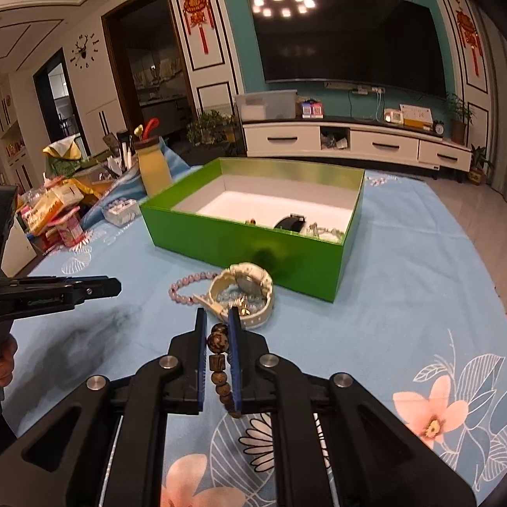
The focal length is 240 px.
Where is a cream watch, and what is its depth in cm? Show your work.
Pixel: (249, 277)
Opposite edges: (218, 318), (268, 274)
Size in the image = √((268 - 218)² + (318 - 274)²) = 67 px
Actual size ≈ 6.2 cm
Depth = focal length × actual size / size in the image = 240 × 6.2 / 67 = 22.2 cm
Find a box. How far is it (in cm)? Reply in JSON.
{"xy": [197, 218], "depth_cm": 26.6}
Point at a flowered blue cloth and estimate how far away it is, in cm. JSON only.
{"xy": [416, 323], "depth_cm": 17.0}
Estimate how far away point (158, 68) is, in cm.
316.2
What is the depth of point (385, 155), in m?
1.402
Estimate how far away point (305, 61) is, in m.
1.374
